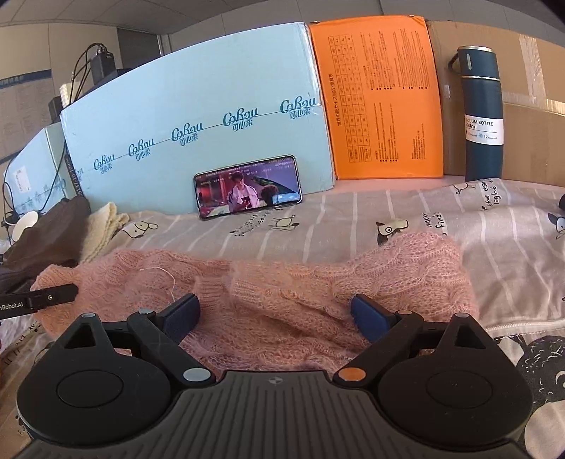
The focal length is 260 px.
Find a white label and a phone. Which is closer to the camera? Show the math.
White label: at (487, 131), depth ≈ 25.1 cm
Phone: at (246, 187), depth ≈ 38.4 cm
Comparison: 25.1 < 38.4
Closer to the camera: white label
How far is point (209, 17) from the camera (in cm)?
287.1
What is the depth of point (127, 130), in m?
0.359
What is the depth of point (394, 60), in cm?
31.1
